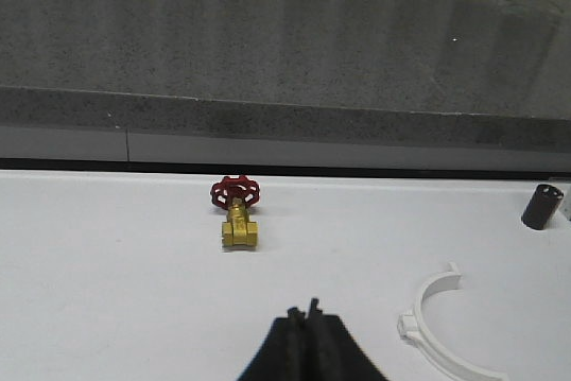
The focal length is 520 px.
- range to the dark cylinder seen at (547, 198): 23.0 in
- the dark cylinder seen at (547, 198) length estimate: 2.1 in
